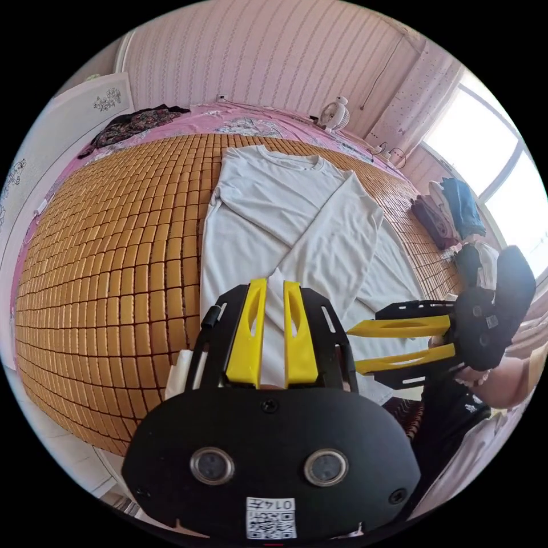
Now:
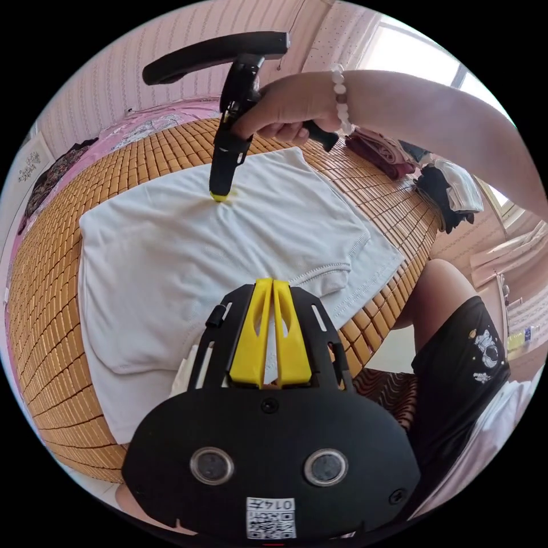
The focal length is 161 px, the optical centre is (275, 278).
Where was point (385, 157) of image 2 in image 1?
[439, 230]
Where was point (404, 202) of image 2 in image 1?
[443, 272]
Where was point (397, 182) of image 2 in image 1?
[441, 252]
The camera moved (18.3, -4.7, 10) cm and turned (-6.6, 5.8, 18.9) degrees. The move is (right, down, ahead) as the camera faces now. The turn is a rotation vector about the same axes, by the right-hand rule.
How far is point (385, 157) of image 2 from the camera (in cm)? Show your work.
Same point in image 1: (439, 230)
Lens distortion: too large to triangulate
Depth: about 48.2 cm
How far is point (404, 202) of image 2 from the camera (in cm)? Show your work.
Same point in image 1: (443, 272)
Lens distortion: too large to triangulate
Depth: about 46.7 cm
